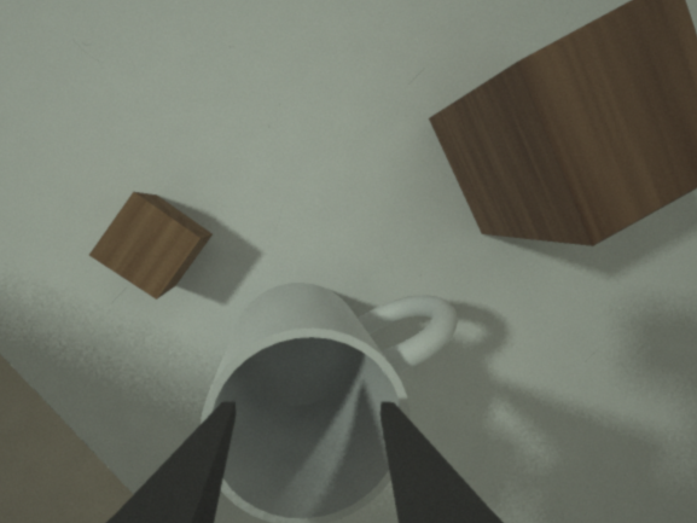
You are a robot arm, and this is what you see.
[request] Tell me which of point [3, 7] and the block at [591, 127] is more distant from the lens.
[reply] point [3, 7]
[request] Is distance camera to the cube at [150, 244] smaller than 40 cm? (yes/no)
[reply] Yes
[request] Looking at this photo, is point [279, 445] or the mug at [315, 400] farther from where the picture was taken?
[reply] mug at [315, 400]
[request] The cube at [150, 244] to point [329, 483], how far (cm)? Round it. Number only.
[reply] 12
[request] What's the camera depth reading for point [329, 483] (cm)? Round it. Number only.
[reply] 16
